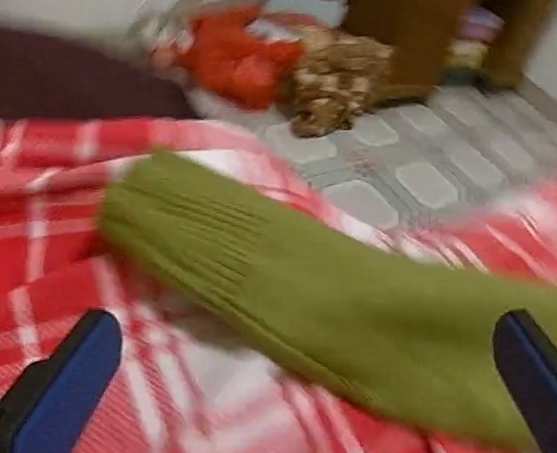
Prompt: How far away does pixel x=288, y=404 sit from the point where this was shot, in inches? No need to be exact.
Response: 6 inches from the camera.

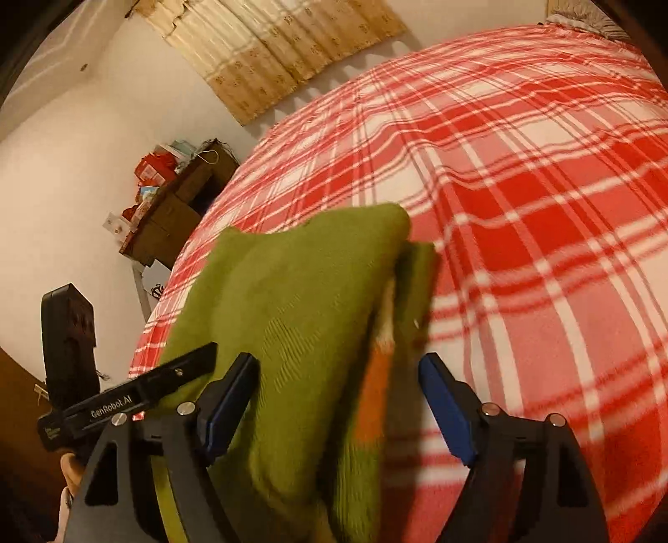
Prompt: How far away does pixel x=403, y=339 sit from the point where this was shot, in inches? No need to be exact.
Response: 5 inches from the camera.

